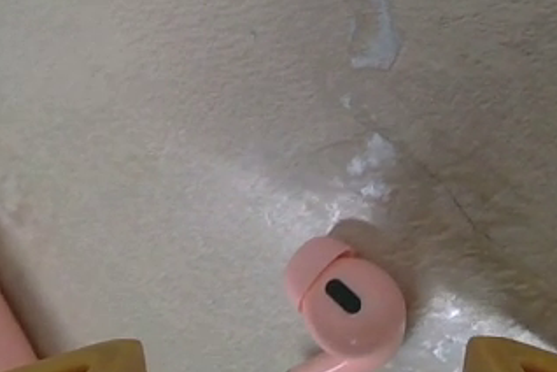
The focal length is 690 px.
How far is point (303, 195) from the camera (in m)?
0.12
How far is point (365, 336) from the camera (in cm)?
10.3
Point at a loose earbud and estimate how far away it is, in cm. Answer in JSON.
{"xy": [342, 316], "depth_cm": 10.3}
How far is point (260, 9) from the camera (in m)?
0.12
